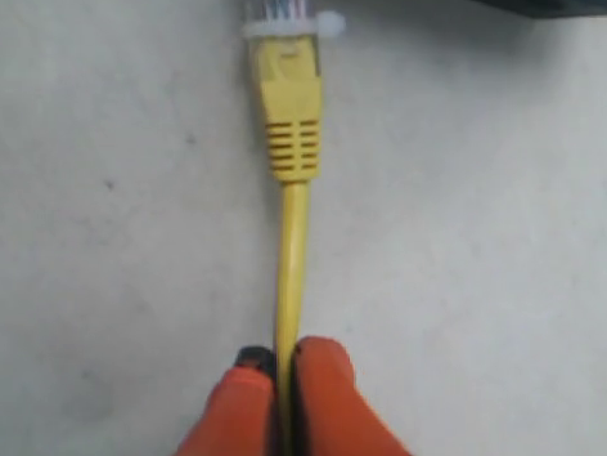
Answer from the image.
A string stretched from the point at column 437, row 18 to the point at column 575, row 363 would measure 11.0 cm.
Straight-line distance, the point at column 576, row 232 to the point at column 369, row 381: 7.0 cm.
Taking depth into account, the point at column 212, row 253 and the point at column 160, row 12 are 4.9 cm apart.
Ranking the point at column 160, row 12 and the point at column 575, row 363 by depth, the farther comes out as the point at column 575, row 363.
Between the point at column 560, row 271 and the point at column 212, row 253, the one closer to the camera is the point at column 212, row 253.
The distance between the lens and the point at column 437, row 18 is 14.2 cm.
